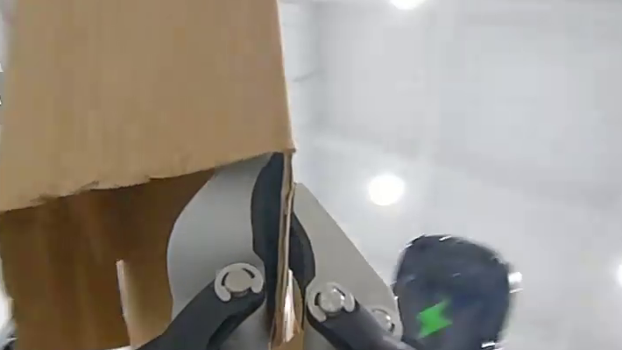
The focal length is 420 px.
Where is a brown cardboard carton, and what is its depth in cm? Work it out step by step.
Position in the image: (144, 75)
Edges: (3, 94), (282, 66)
Span in the image = √((282 - 3)² + (94 - 66)²) = 280 px
Real span ≈ 7.9 cm
Depth = focal length × real span / span in the image = 420 × 7.9 / 280 = 11.8 cm
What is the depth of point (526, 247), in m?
4.737
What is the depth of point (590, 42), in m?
3.861
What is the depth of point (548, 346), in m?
4.880
